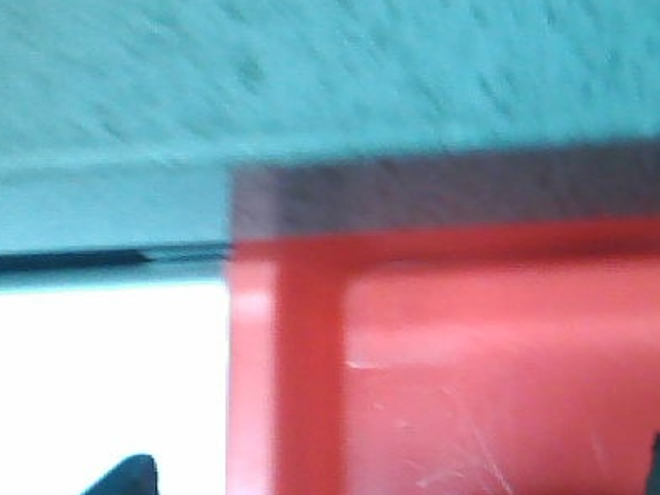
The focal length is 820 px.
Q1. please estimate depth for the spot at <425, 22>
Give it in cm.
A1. 14.0 cm

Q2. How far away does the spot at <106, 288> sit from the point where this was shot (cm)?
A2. 24.3 cm

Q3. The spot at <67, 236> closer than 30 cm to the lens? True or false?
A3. true

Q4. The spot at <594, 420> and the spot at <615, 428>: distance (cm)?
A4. 0.6 cm

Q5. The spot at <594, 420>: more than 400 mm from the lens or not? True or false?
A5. false

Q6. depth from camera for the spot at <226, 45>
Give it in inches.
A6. 5.7 in

